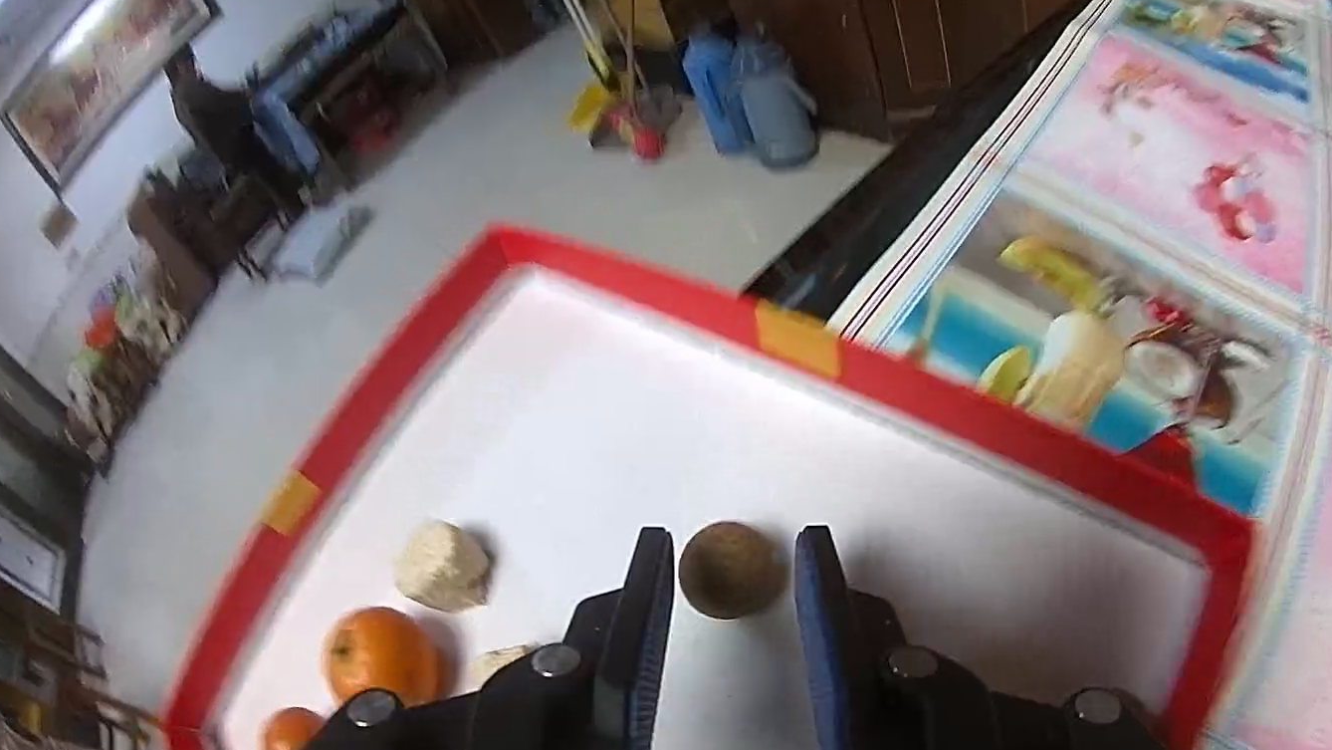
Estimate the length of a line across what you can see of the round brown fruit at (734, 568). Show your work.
True span ≈ 2.4 cm
Opposite edges: (734, 521), (734, 620)
Span in the image = 620 - 521 = 99 px
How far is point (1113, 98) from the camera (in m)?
0.214
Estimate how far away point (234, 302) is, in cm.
263.3
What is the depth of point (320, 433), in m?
0.188
